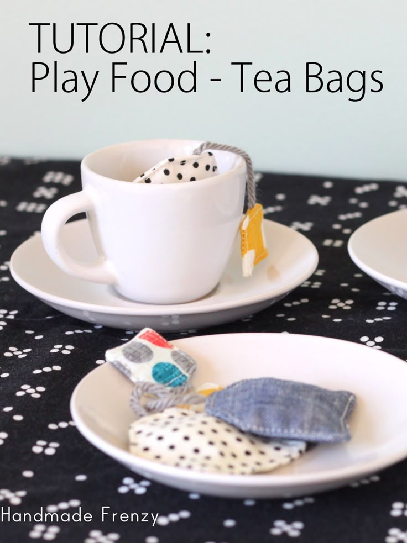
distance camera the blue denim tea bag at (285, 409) 403mm
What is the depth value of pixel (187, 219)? 505mm
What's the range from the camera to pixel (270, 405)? 405mm
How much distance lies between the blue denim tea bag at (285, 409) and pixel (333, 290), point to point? 185mm
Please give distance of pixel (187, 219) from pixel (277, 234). 104mm
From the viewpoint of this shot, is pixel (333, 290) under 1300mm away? yes
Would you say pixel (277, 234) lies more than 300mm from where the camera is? yes
